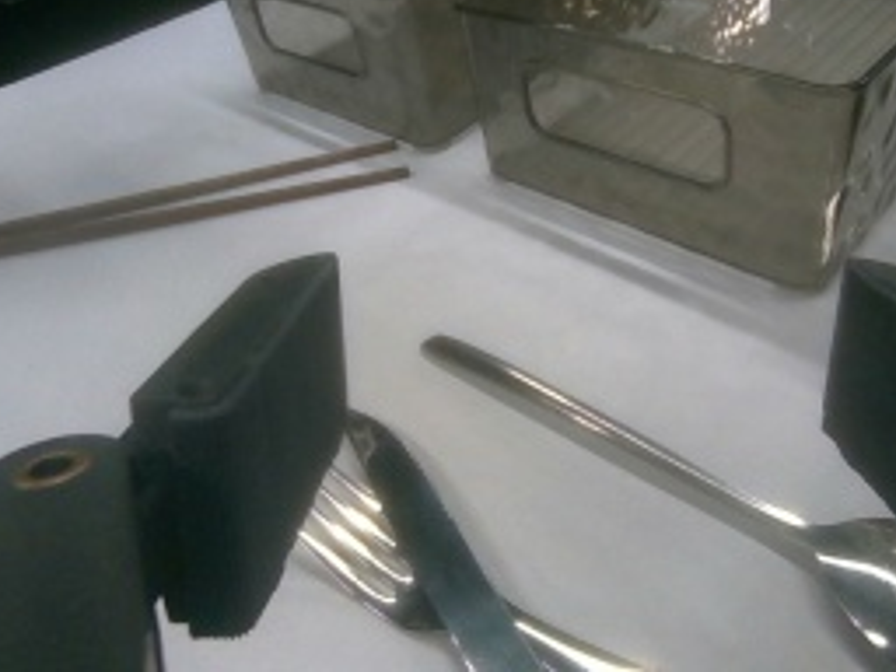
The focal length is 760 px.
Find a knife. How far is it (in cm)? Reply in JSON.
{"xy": [474, 610], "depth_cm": 17.3}
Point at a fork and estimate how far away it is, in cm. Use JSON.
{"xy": [344, 533], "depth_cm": 20.3}
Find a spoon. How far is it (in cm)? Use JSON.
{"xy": [866, 558], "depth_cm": 18.2}
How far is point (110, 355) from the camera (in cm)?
27.3
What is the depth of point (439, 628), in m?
0.180
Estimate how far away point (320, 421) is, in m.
0.092
